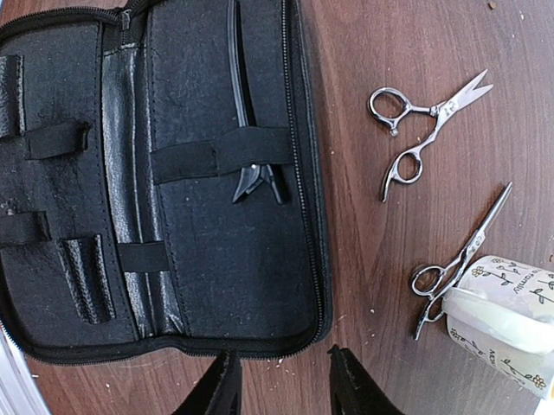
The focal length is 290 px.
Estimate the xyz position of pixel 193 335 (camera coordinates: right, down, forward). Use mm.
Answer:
(-55, 80, 165)

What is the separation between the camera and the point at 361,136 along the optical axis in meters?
0.185

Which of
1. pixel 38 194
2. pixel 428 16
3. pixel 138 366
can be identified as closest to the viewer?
pixel 38 194

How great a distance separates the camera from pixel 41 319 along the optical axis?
5.33 inches

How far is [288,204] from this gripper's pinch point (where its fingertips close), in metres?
0.078

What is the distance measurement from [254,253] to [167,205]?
0.179 ft

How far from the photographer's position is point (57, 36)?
125 mm

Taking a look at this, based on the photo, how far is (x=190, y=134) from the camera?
5.89 inches

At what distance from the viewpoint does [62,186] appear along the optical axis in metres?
0.137

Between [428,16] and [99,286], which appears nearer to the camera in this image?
[99,286]

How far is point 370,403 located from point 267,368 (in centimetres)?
14.8

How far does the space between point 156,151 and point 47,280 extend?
10.8 centimetres

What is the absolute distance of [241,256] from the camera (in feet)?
0.507

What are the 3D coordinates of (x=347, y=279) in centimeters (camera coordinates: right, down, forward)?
(4.5, 5.0, 19.2)

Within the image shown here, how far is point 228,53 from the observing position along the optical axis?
140 mm

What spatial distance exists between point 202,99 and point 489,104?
24.3 cm

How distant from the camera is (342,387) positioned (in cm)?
7.6

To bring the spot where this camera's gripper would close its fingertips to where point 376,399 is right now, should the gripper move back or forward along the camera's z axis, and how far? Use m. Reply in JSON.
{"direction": "back", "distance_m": 0.033}

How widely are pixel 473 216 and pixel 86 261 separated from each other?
0.287 metres

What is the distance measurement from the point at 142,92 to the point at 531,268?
0.970 ft

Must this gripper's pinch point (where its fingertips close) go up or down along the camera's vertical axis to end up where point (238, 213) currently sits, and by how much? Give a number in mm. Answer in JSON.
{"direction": "up", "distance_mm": 51}

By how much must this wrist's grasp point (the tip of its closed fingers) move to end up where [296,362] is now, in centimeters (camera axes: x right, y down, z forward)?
(0.9, 5.8, 9.8)

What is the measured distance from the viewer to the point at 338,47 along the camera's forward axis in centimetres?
17.6

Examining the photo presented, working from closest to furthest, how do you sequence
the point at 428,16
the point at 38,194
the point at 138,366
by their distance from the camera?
1. the point at 38,194
2. the point at 138,366
3. the point at 428,16

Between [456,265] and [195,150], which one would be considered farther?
[456,265]

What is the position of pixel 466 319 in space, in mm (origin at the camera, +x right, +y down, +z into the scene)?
(142, 87, 183)
